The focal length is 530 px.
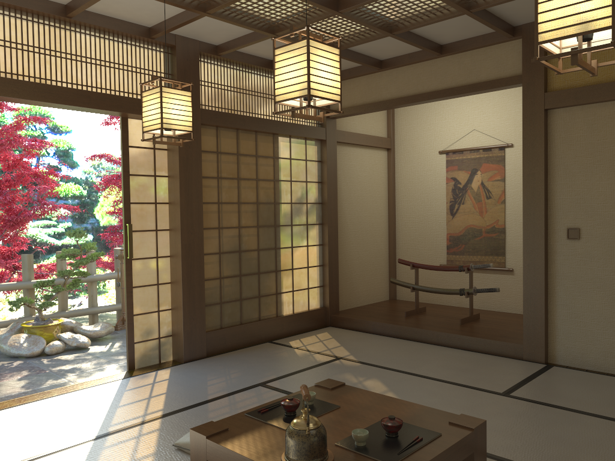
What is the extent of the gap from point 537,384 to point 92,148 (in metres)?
9.26

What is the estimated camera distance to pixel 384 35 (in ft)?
15.3

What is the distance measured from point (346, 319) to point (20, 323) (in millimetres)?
3769

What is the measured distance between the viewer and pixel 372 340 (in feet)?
18.4

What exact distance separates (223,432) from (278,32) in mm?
3359

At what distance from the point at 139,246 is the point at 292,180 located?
77.4 inches

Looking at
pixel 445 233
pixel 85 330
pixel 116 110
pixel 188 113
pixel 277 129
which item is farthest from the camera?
pixel 445 233

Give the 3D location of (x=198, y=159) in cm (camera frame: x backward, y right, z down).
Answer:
(-499, -102, -67)

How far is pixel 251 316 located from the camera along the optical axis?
18.4ft

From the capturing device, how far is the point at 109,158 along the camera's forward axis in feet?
27.6

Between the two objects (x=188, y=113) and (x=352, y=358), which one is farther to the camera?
(x=352, y=358)

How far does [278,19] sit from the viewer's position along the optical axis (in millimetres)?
4367

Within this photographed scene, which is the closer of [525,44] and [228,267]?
[525,44]

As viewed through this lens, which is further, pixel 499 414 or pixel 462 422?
pixel 499 414

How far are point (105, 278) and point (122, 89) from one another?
3.37 metres

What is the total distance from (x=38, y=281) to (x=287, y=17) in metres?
4.13

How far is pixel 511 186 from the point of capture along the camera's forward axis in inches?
247

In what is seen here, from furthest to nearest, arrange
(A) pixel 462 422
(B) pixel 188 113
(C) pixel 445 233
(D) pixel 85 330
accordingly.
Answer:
(C) pixel 445 233
(D) pixel 85 330
(B) pixel 188 113
(A) pixel 462 422

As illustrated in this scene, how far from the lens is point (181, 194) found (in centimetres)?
486

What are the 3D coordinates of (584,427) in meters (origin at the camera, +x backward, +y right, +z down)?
(-3.29, 1.71, 1.22)

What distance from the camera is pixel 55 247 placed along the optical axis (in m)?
10.2

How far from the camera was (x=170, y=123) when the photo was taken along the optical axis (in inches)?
123

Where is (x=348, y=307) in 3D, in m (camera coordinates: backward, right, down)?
(-6.77, 0.52, 0.98)
